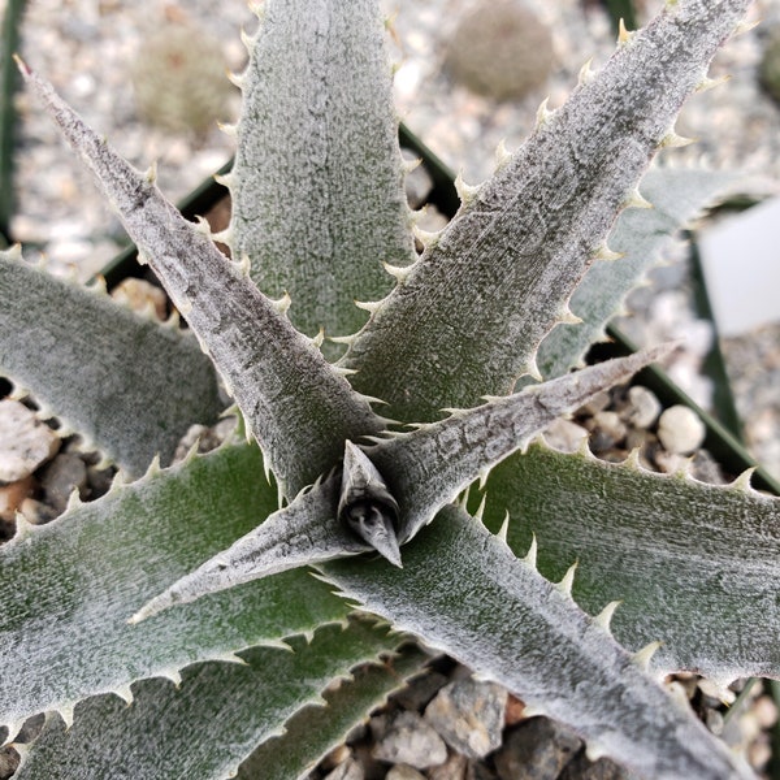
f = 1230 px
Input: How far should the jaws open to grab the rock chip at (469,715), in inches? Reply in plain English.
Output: The width of the rock chip at (469,715) is 0.4 inches.
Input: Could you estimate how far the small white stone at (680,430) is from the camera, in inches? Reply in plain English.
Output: Along the camera's viewing axis, the small white stone at (680,430) is 7.3 inches out.
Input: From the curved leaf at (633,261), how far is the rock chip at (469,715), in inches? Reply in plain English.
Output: The segment joining the curved leaf at (633,261) and the rock chip at (469,715) has a length of 2.6 inches.
